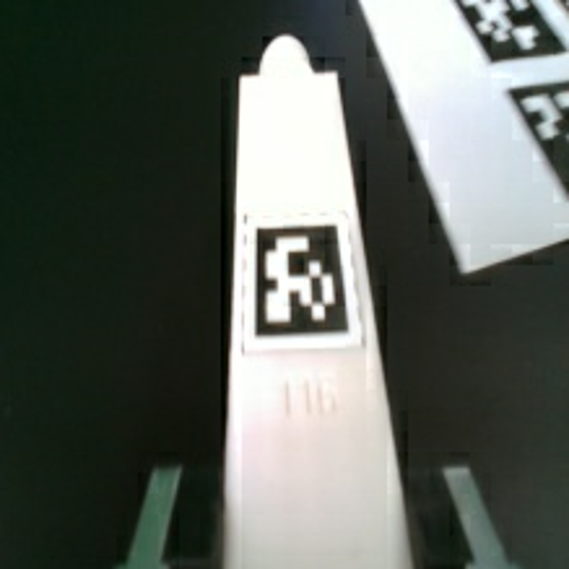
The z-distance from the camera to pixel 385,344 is 0.142 m.
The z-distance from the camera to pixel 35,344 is 0.146 m.
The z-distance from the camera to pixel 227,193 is 0.176 m.
